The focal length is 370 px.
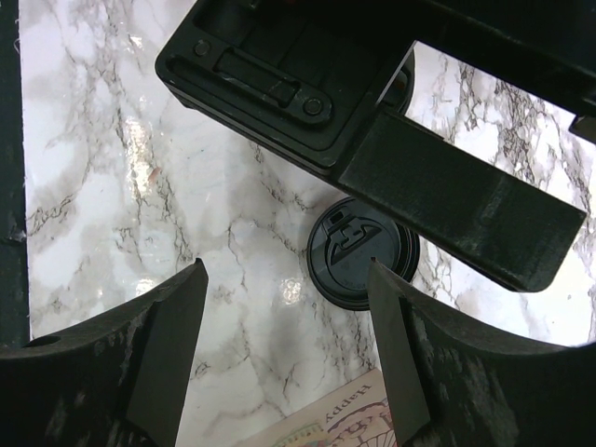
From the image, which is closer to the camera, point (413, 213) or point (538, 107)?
point (413, 213)

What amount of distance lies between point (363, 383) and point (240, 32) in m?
0.292

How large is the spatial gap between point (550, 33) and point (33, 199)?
316 millimetres

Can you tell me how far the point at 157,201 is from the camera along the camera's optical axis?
279mm

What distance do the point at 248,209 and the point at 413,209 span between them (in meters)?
0.219

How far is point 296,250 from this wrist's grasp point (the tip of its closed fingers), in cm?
14.7

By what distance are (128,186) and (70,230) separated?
0.174ft

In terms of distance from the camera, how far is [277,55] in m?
0.084

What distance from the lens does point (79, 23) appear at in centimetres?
26.7

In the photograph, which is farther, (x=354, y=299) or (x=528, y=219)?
(x=354, y=299)

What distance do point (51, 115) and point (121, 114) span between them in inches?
1.94

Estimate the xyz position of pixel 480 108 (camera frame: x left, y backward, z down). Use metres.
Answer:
(-0.156, -0.315, -0.102)

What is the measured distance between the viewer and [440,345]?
74mm

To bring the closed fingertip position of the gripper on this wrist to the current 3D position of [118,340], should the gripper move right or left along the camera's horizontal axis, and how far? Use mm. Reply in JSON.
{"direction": "left", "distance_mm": 34}

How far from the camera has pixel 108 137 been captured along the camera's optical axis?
0.273 metres

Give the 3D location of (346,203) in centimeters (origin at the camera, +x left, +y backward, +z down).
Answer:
(-3.7, -29.2, -1.7)

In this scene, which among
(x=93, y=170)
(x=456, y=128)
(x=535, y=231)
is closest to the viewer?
(x=535, y=231)

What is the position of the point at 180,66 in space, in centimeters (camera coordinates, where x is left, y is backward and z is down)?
(2.9, -8.8, -3.8)

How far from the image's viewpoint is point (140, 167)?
276 mm

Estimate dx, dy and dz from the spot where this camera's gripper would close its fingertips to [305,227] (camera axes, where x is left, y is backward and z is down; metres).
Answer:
(-0.010, -0.147, -0.018)

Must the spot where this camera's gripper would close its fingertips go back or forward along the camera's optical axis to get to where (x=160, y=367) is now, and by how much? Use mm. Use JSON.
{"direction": "back", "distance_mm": 48}

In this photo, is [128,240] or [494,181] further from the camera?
[128,240]

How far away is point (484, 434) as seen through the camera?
0.062 meters

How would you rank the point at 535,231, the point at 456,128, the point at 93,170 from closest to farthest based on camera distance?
the point at 535,231
the point at 93,170
the point at 456,128

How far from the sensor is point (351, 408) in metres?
0.306

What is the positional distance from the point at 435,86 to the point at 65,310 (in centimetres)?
34.5

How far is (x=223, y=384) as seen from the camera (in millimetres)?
290
